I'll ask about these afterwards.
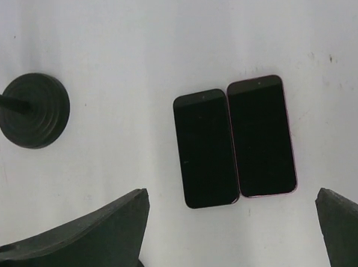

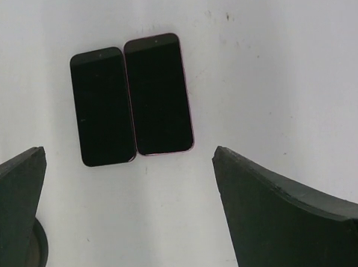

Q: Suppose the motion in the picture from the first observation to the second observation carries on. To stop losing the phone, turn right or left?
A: Left.
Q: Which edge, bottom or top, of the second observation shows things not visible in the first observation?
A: Bottom.
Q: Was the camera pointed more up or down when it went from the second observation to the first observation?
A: Up.
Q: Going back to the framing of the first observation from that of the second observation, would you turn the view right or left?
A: Left.
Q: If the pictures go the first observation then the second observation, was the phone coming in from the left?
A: No.
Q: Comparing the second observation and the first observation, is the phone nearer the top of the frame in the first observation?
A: No.
